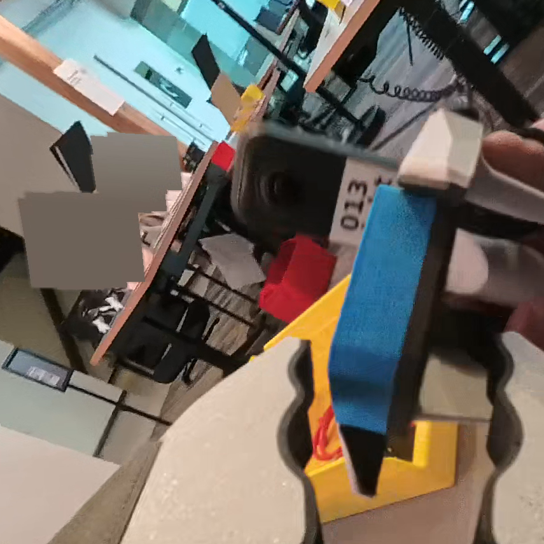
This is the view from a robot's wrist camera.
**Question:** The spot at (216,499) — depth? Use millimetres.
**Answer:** 79 millimetres.

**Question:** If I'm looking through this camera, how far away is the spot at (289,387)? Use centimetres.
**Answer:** 10.5 centimetres.

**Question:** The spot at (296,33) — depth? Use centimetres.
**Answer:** 543.6 centimetres.

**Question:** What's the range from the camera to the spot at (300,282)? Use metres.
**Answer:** 2.922 metres.

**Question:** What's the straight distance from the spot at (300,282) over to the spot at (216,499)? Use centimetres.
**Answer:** 285.1 centimetres.

